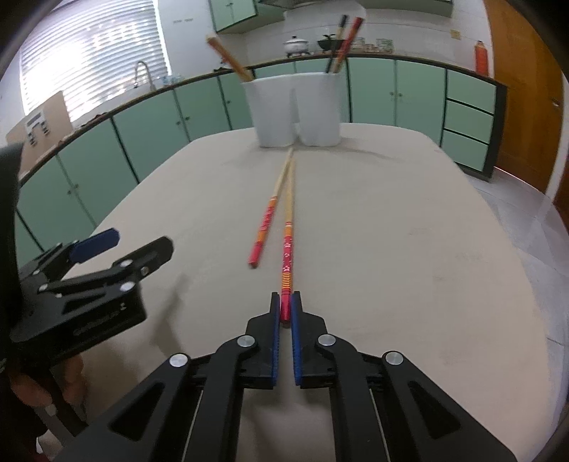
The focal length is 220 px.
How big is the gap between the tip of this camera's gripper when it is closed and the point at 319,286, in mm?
26

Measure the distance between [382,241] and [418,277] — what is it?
0.042 m

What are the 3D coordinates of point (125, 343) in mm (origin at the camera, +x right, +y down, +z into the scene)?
(-124, 79, 122)

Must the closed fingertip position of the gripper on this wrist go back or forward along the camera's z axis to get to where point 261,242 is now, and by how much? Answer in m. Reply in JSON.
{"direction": "forward", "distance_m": 0.047}

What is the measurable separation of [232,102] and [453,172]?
6.316 ft

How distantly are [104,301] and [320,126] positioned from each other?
1.104 feet

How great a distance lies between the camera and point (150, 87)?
1.278 meters

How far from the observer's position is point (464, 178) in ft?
0.712

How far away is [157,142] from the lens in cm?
122.6

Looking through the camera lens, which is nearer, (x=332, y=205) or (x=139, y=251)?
(x=139, y=251)

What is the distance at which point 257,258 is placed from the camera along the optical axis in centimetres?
16.5

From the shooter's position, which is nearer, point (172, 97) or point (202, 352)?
point (202, 352)

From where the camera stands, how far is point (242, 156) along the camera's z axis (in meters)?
0.338

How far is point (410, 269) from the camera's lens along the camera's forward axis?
138mm

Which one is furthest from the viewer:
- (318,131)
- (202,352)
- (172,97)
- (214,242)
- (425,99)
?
(172,97)

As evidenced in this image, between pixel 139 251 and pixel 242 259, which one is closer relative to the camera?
pixel 139 251

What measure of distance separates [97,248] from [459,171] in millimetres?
452

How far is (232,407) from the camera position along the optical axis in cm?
4.7

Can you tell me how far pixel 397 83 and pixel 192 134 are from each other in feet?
5.094

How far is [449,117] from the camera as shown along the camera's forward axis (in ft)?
3.214

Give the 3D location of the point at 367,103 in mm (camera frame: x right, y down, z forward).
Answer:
(623, -1039, 1316)

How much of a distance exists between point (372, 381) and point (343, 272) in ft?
0.296

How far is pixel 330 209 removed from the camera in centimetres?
20.1

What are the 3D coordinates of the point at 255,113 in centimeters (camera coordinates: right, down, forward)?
(-4.7, -20.9, 30.7)

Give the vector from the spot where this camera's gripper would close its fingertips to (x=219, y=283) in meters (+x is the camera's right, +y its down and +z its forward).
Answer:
(-0.049, -0.006, 0.026)

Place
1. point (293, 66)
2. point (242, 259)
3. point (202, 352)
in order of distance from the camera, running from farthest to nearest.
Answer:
1. point (293, 66)
2. point (242, 259)
3. point (202, 352)

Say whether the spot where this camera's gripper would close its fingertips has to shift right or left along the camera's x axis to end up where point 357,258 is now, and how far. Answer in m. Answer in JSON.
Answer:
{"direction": "right", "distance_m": 0.053}
